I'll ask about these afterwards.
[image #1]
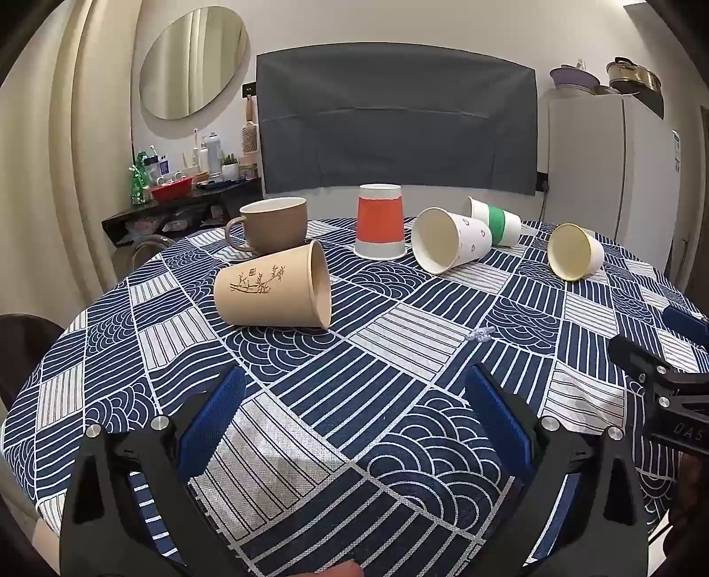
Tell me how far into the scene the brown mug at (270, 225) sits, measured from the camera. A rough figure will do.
0.34 metres.

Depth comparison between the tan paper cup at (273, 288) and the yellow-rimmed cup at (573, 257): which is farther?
The yellow-rimmed cup.

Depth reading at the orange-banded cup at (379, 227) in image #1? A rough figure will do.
0.33 metres.

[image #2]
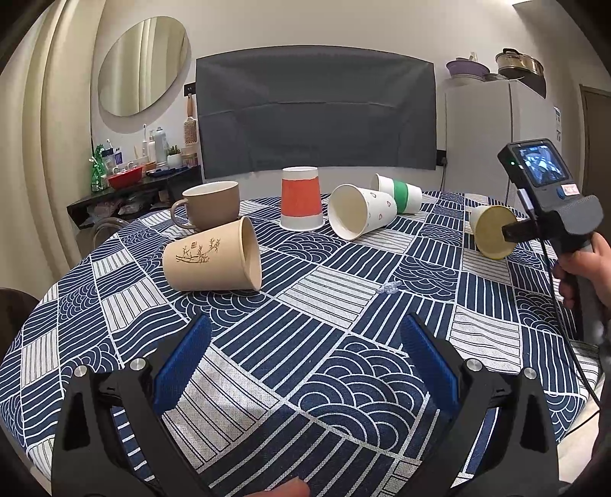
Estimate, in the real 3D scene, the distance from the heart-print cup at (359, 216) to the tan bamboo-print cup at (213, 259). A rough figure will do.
0.20 metres.

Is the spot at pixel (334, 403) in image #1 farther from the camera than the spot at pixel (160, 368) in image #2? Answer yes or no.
Yes.

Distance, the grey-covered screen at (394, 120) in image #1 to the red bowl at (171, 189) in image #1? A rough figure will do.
0.84 metres.

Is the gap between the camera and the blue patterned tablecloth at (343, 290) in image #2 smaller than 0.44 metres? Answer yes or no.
Yes.

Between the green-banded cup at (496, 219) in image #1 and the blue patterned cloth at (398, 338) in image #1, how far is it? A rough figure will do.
0.27 metres.

